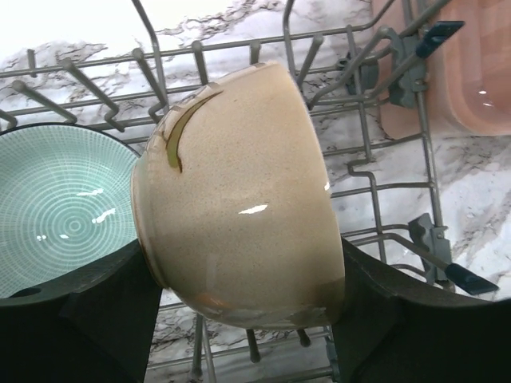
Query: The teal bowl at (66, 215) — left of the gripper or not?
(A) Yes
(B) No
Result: A
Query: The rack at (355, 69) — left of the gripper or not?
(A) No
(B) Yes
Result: A
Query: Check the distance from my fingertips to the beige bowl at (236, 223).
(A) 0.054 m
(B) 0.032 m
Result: A
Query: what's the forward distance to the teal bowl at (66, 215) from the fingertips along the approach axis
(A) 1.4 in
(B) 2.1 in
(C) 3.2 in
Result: A
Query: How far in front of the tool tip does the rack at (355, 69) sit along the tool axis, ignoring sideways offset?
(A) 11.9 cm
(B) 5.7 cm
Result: A
